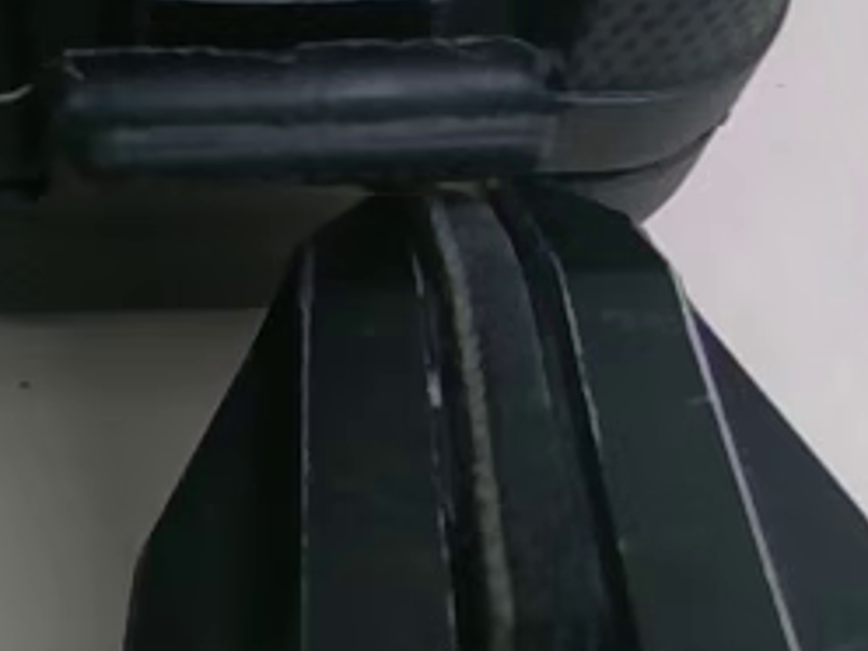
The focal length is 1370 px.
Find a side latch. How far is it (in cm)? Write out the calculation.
Pixel: (295, 96)
Opposite edges: (65, 54), (548, 61)
Span in pixels = sqrt((548 - 65)^2 + (61 - 54)^2) = 483 px
Actual span ≈ 2.8 cm
Distance = focal length * actual span / span in pixels = 1370 * 2.8 / 483 = 7.9 cm
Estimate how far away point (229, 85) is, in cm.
7.6
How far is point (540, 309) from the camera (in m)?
0.073
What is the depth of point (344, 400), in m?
0.067
